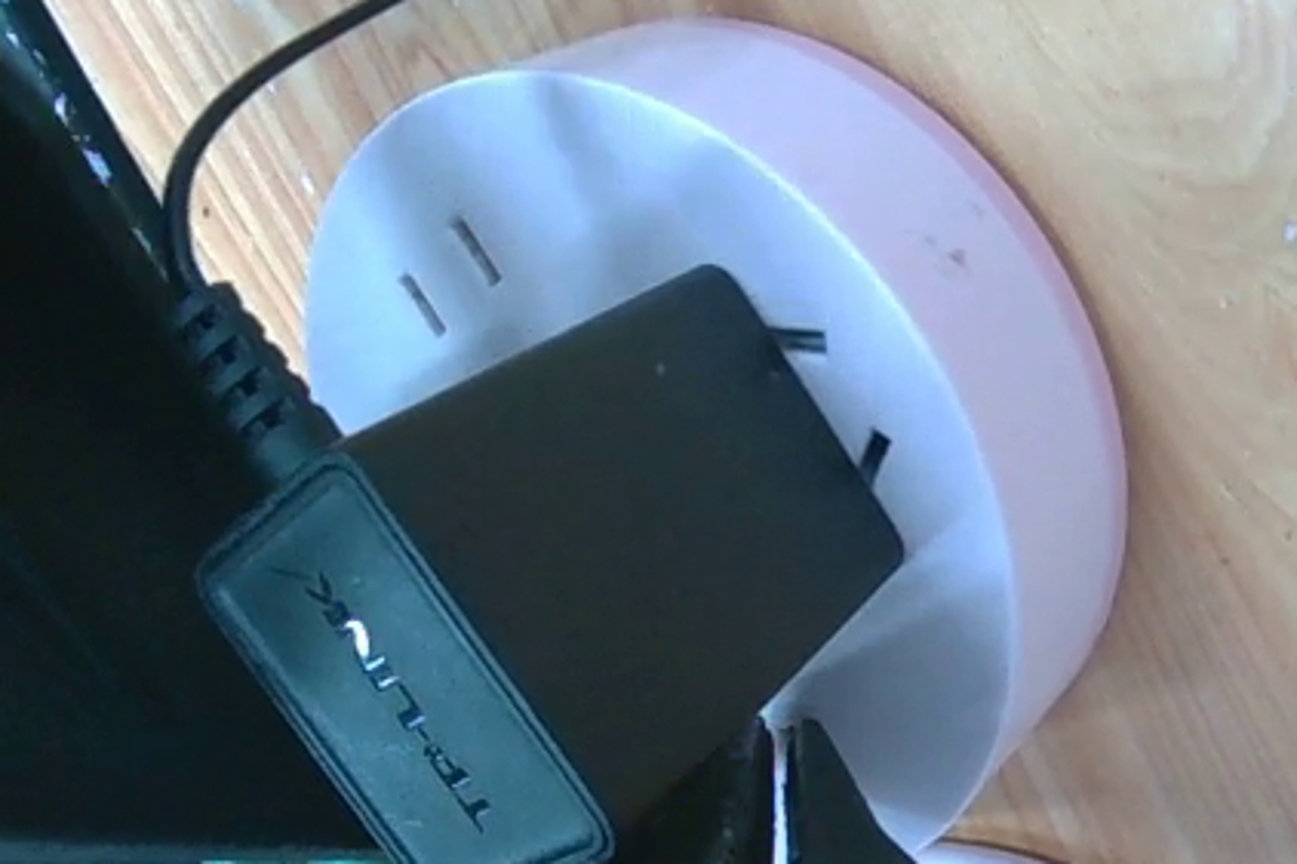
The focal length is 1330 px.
The black adapter near (548, 576) width? (Unit: inches) Tell me briefly. The width of the black adapter near (548, 576) is 1.3 inches.
What is the real-world size of the black adapter near (548, 576) at its longest? (Unit: inches) Tell me briefly. The maximum extent of the black adapter near (548, 576) is roughly 2.1 inches.
Need depth of the black adapter near (548, 576) from the camera. (Unit: inches) Tell me briefly. Seen from the camera, the black adapter near (548, 576) lies at a depth of 3.9 inches.
